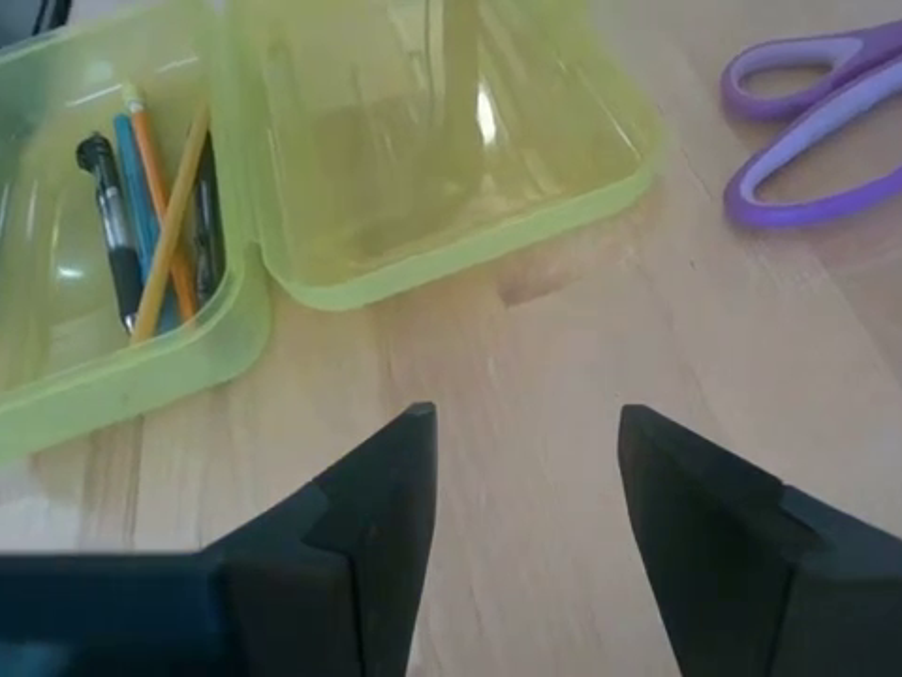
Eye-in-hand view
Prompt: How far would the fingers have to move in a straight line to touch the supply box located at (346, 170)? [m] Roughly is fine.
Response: Roughly 0.18m.

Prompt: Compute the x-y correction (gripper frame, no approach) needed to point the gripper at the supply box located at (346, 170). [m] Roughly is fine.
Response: Left: 0.07m / up: 0.03m.

